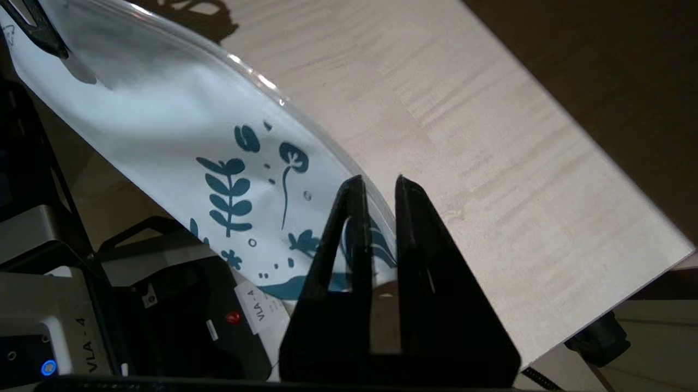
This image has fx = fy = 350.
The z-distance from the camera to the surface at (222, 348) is 69 cm.
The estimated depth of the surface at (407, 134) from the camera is 22 cm.
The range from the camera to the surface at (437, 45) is 24 cm.
